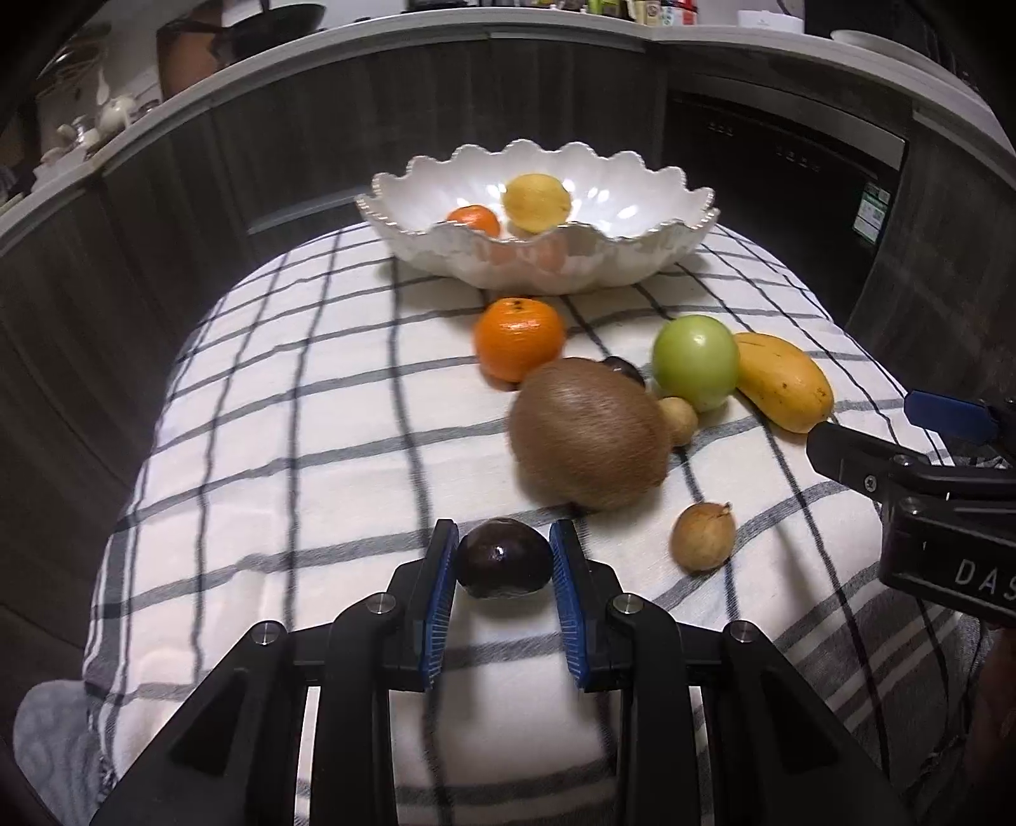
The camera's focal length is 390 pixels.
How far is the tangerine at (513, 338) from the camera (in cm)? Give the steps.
Physical size ≈ 4.7 cm
Edge pixels: (478, 362), (555, 310)
Apparent size = √((555 - 478)² + (362 - 310)²) = 93 px
Distance from the camera = focal length · physical size / apparent size = 390 · 4.7 / 93 = 19.7 cm
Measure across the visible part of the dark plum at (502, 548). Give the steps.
Physical size ≈ 2.3 cm
Edge pixels: (501, 518), (505, 597)
Apparent size = √((505 - 501)² + (597 - 518)²) = 79 px
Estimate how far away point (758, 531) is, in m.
0.142
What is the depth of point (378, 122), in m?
0.588
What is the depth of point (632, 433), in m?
0.127
